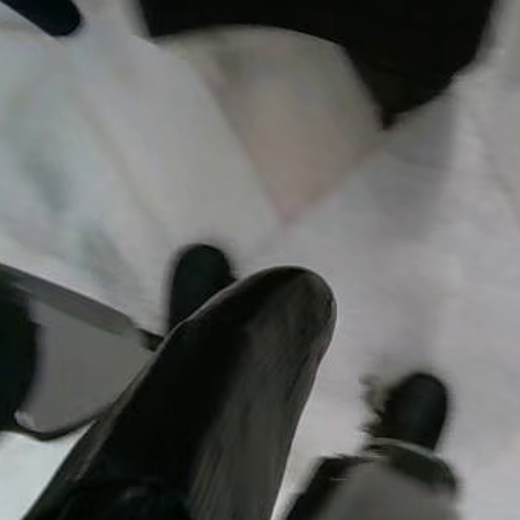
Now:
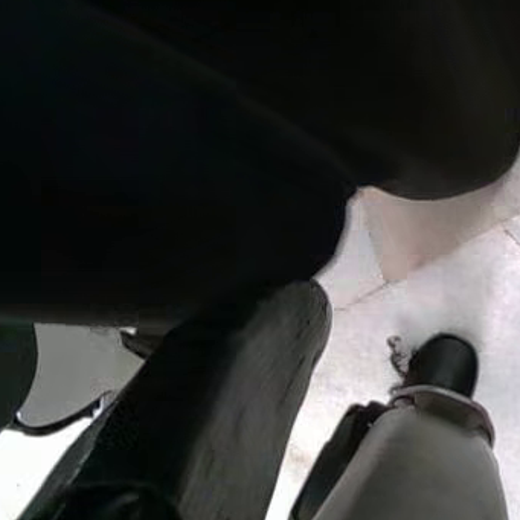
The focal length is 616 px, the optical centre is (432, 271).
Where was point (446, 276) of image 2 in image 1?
[342, 206]
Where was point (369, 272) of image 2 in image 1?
[267, 217]
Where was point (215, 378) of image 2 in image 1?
on the gripper
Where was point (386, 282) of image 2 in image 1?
[286, 224]
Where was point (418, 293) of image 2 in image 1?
[319, 227]
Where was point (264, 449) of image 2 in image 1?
on the gripper
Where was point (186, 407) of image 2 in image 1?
on the gripper
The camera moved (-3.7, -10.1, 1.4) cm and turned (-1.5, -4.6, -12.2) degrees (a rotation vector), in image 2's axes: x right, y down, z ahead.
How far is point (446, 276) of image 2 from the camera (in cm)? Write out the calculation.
Same point in image 1: (342, 206)
Lens distortion: small
Without the rotation = (342, 206) rotated by (1.5, 4.6, 12.2) degrees = (409, 178)
Disparity in y = 178 - 276 = -98 px
Pixels from centre = 178 - 271 = -93 px
Depth = (focal length * move down - pixels from centre * move ahead) / disparity = (616 * (-10.1) - (-93) * 1.4) / (-98) = (-6221.6 - (-130.2)) / (-98) = -6091.4 / (-98) = 62.2 cm
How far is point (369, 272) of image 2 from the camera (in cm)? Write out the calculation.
Same point in image 1: (267, 217)
Lens distortion: small
Without the rotation = (267, 217) rotated by (1.5, 4.6, 12.2) degrees = (335, 174)
Disparity in y = 174 - 272 = -98 px
Pixels from centre = 174 - 271 = -97 px
Depth = (focal length * move down - pixels from centre * move ahead) / disparity = (616 * (-10.1) - (-97) * 1.4) / (-98) = (-6221.6 - (-135.8)) / (-98) = -6085.8 / (-98) = 62.1 cm
